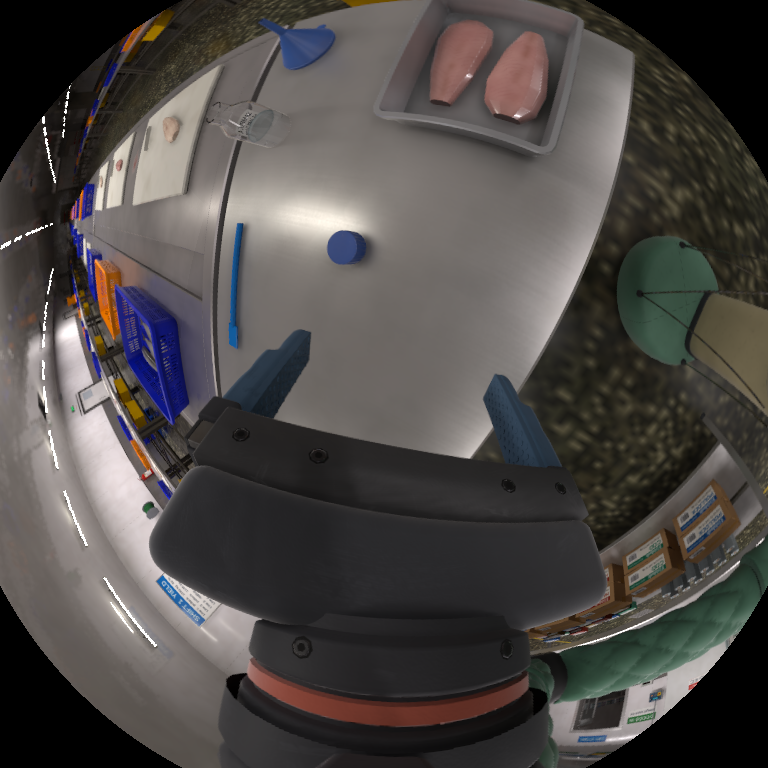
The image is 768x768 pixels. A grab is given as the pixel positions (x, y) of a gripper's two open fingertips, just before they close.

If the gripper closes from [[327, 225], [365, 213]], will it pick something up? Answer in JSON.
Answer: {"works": false, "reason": "misses"}

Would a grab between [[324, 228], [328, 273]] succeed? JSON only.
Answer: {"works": false, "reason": "misses"}

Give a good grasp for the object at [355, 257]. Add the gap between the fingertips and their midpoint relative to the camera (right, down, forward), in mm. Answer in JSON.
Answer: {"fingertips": [[348, 271], [352, 224]], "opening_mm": 68, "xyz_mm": [-46, -185, 322]}

